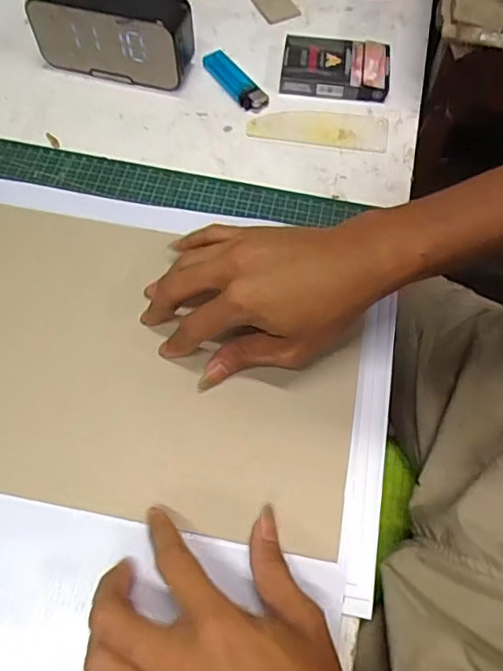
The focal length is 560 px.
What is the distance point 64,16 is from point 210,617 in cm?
48.8

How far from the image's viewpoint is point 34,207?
445 millimetres

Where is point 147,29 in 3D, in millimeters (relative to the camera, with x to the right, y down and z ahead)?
(-88, -261, 471)

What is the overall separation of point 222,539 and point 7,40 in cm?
53.3

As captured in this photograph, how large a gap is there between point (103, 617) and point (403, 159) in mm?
411

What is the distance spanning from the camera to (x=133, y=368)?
39.1 centimetres

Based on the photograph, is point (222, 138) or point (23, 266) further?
point (222, 138)

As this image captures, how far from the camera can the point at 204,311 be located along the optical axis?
0.343 m

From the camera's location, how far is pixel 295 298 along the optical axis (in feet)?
1.059

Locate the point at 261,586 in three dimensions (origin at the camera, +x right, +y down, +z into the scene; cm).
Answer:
(0.6, 13.3, 30.5)

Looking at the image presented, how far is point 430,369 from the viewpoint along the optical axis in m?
0.543

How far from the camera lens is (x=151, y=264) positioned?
42.2 cm

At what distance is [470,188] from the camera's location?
0.350 metres

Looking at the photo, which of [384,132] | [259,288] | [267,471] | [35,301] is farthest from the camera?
[384,132]

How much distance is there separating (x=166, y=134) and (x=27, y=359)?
23.9 cm

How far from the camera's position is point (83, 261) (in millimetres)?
428

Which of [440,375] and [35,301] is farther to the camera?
[440,375]

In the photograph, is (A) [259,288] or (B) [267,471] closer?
(A) [259,288]

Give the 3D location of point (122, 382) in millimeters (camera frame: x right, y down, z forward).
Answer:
(-88, 32, 387)

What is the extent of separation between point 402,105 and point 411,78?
3.9cm

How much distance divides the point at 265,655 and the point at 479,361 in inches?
13.04

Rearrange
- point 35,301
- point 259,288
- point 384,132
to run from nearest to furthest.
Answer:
point 259,288 < point 35,301 < point 384,132

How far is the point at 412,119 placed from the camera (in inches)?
20.28
